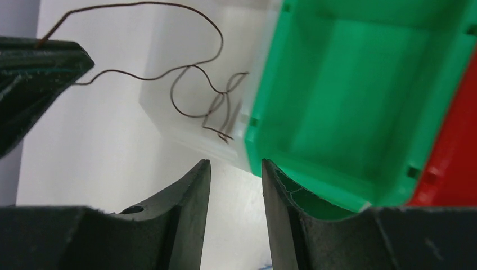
[INFO] the red plastic bin at x=446, y=188 side relative to gripper (left/right): Right
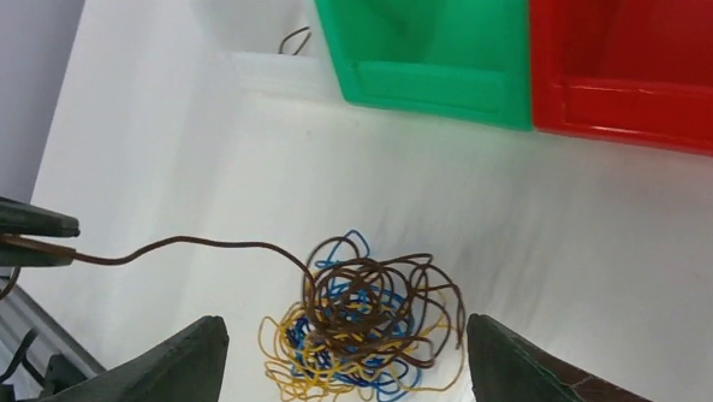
[INFO] the green bin at x=427, y=31 side relative to gripper (left/right): Right
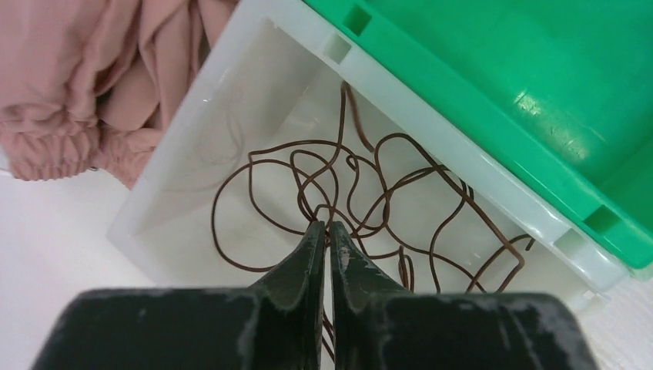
[INFO] the white bin at x=262, y=102 side relative to gripper (left/right): Left
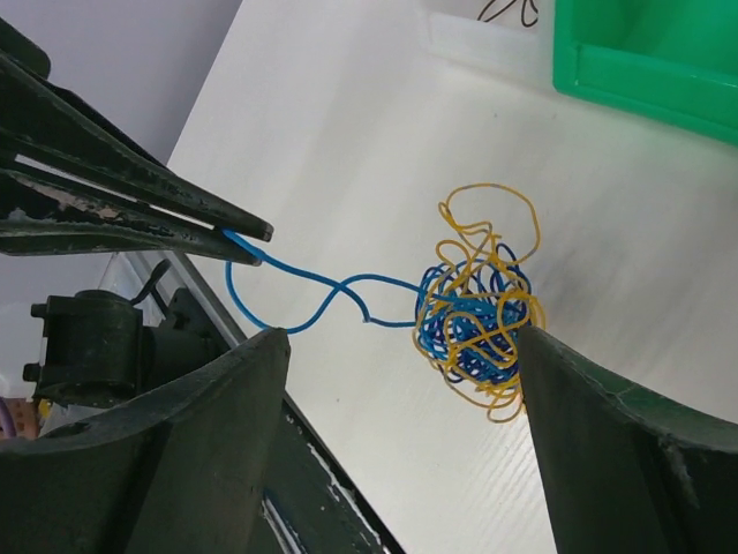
[INFO] the green bin at x=717, y=83 side relative to gripper (left/right): Right
